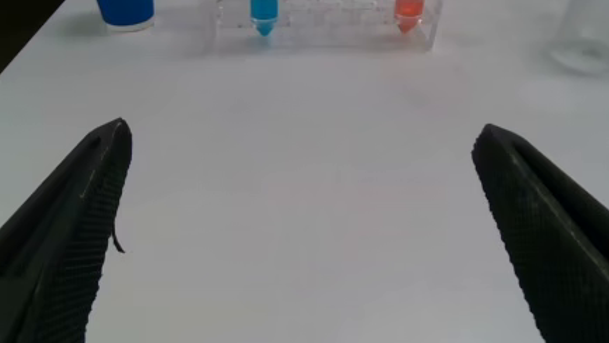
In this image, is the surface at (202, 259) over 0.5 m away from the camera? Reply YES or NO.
NO

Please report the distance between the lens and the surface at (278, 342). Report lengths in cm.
roughly 23.8 cm

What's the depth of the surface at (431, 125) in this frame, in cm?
roughly 38.0 cm

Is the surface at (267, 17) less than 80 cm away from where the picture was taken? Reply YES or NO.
YES

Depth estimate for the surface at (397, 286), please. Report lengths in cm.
roughly 26.8 cm

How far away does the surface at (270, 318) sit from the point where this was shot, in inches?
roughly 9.8 in

